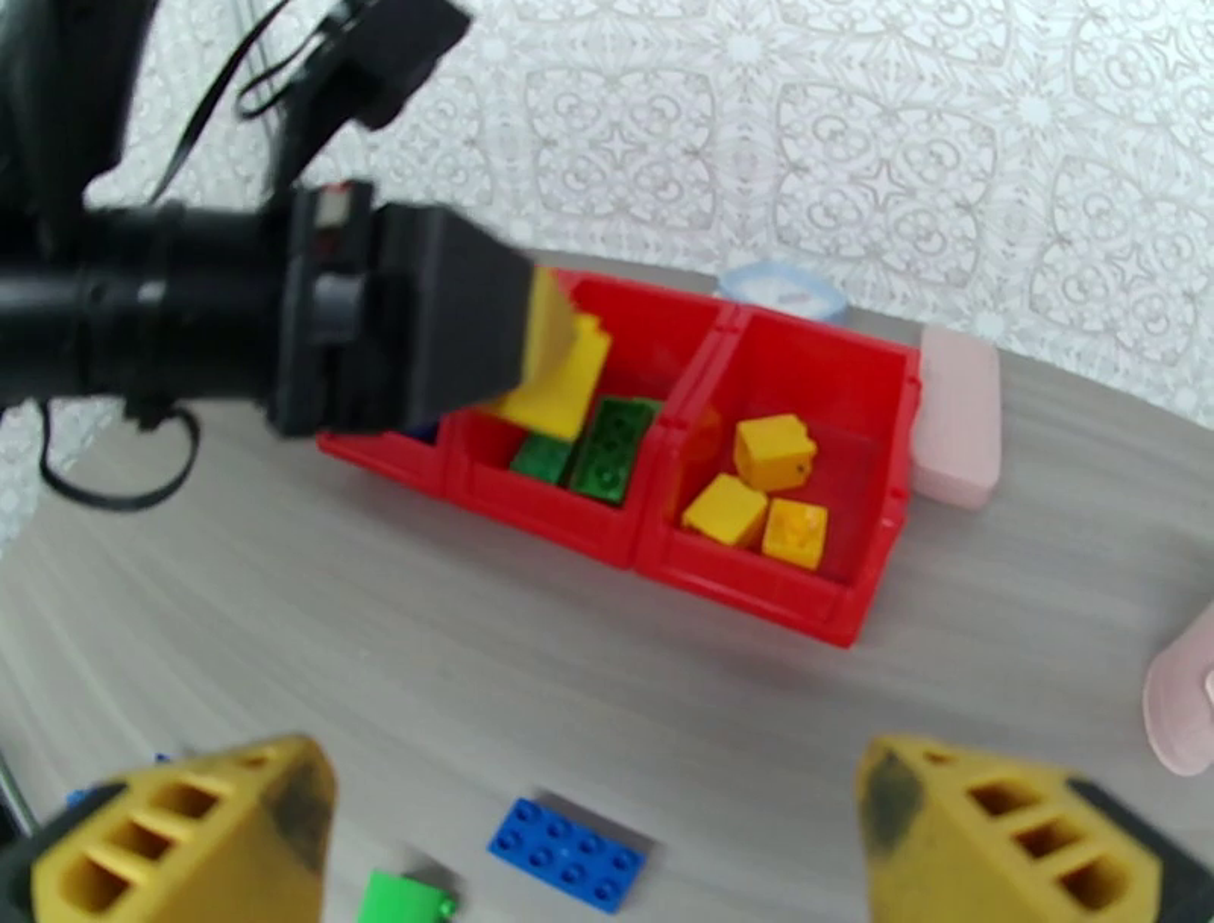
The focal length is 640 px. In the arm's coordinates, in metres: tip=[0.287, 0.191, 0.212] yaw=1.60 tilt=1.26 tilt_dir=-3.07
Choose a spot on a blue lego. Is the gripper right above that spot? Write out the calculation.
Blue lego: pixel (575, 859)
Where the gripper would land: (662, 894)
Error right in the image ≈ -0.037 m
Error up in the image ≈ 0.015 m
Image right, in the arm's axes = (cos(yaw), sin(yaw)) = (cos(1.60), sin(1.60)) = (-0.029, 1.000)
Image up, in the arm's axes = (-sin(yaw), cos(yaw)) = (-1.000, -0.029)
Move = error right * image right + error up * image up = -0.037 * (-0.029, 1.000) + 0.015 * (-1.000, -0.029) = (-0.014, -0.037) m
Goal = tip + move = (0.287, 0.191) + (-0.014, -0.037) = (0.273, 0.154) m
Length of the move = sqrt((-0.014)^2 + (-0.037)^2) = 0.040 m
Lined up (within 0.02 m)? 0.040 >= 0.02, so no
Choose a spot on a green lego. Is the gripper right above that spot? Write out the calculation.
Green lego: pixel (393, 899)
Where the gripper would land: (662, 894)
Error right in the image ≈ -0.115 m
Error up in the image ≈ -0.012 m
Image right, in the arm's axes = (cos(yaw), sin(yaw)) = (cos(1.60), sin(1.60)) = (-0.029, 1.000)
Image up, in the arm's axes = (-sin(yaw), cos(yaw)) = (-1.000, -0.029)
Move = error right * image right + error up * image up = -0.115 * (-0.029, 1.000) + (-0.012) * (-1.000, -0.029) = (0.015, -0.115) m
Goal = tip + move = (0.287, 0.191) + (0.015, -0.115) = (0.302, 0.076) m
Length of the move = sqrt(0.015^2 + (-0.115)^2) = 0.116 m
Lined up (within 0.02 m)? 0.116 >= 0.02, so no
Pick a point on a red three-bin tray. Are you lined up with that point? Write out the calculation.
Red three-bin tray: pixel (723, 363)
Where the gripper would land: (662, 894)
Error right in the image ≈ 0.051 m
Error up in the image ≈ 0.257 m
Image right, in the arm's axes = (cos(yaw), sin(yaw)) = (cos(1.60), sin(1.60)) = (-0.029, 1.000)
Image up, in the arm's axes = (-sin(yaw), cos(yaw)) = (-1.000, -0.029)
Move = error right * image right + error up * image up = 0.051 * (-0.029, 1.000) + 0.257 * (-1.000, -0.029) = (-0.258, 0.044) m
Goal = tip + move = (0.287, 0.191) + (-0.258, 0.044) = (0.029, 0.235) m
Length of the move = sqrt((-0.258)^2 + 0.044^2) = 0.262 m
Lined up (within 0.02 m)? 0.262 >= 0.02, so no
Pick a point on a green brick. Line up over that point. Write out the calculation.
Green brick: pixel (540, 456)
Where the gripper would land: (662, 894)
Error right in the image ≈ -0.062 m
Error up in the image ≈ 0.252 m
Image right, in the arm's axes = (cos(yaw), sin(yaw)) = (cos(1.60), sin(1.60)) = (-0.029, 1.000)
Image up, in the arm's axes = (-sin(yaw), cos(yaw)) = (-1.000, -0.029)
Move = error right * image right + error up * image up = -0.062 * (-0.029, 1.000) + 0.252 * (-1.000, -0.029) = (-0.250, -0.069) m
Goal = tip + move = (0.287, 0.191) + (-0.250, -0.069) = (0.037, 0.122) m
Length of the move = sqrt((-0.250)^2 + (-0.069)^2) = 0.259 m
Lined up before the move (within 0.02 m)? 0.259 >= 0.02, so no
